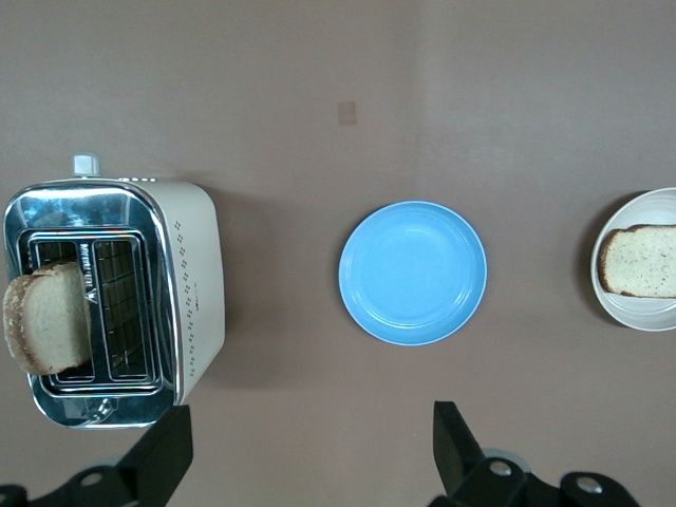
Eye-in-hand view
**Can you tell how far the bread slice seen at (45, 312) is from the camera, in mm?**
364mm

**Can you measure the plate seen at (412, 271) to the toaster seen at (139, 235), in mm?**
342mm

**What's the actual width across the plate seen at (412, 271), in mm?**
197mm

